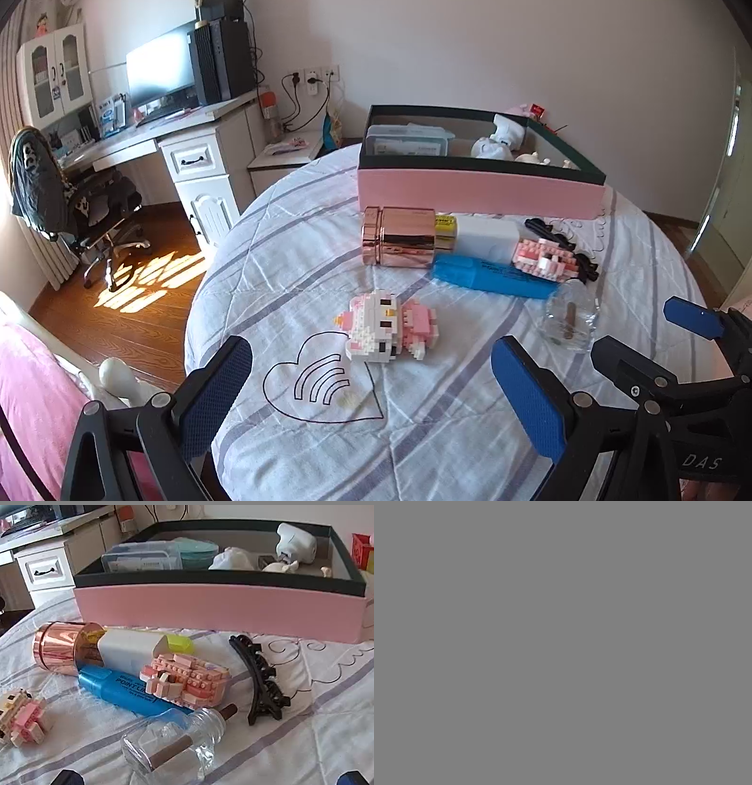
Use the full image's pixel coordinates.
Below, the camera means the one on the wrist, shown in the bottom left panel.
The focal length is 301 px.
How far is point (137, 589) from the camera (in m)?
0.261
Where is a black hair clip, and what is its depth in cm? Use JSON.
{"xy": [260, 680], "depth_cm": 20.4}
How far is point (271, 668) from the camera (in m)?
0.210
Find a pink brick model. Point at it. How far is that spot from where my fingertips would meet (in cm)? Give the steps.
Where the fingertips would meet: at (210, 771), depth ≈ 12.9 cm
Pink brick model: at (184, 680), depth ≈ 17.4 cm
Forward = object depth − fingertip depth = 17.4 − 12.9 = 4.5 cm
Right of the fingertips ≈ -1.4 cm
Down from the fingertips ≈ -4.2 cm
Distance = √(forward² + right² + down²) = √(4.5² + (-1.4)² + (-4.2)²) = 6.3 cm
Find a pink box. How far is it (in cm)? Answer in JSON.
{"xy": [221, 599], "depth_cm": 25.0}
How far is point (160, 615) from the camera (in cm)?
27.6
